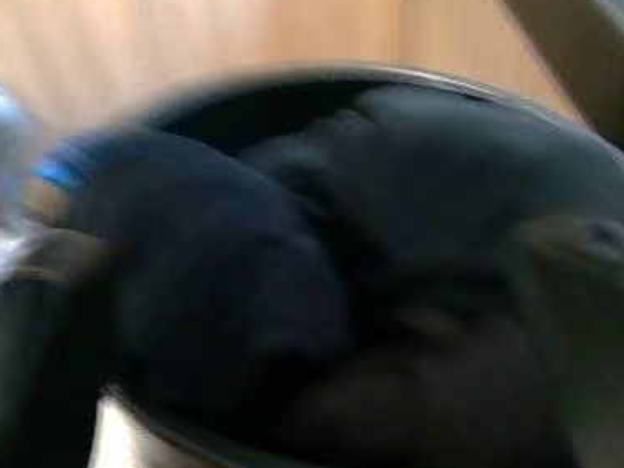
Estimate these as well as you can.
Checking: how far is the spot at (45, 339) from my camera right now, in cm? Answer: 6.6 centimeters or so.
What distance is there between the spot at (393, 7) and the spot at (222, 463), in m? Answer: approx 0.964 meters
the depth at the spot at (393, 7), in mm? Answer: About 1043 millimeters.
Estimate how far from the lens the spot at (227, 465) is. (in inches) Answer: About 6.9 inches from the camera.
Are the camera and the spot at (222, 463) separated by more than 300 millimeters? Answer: nope
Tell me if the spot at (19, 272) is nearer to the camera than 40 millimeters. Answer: nope
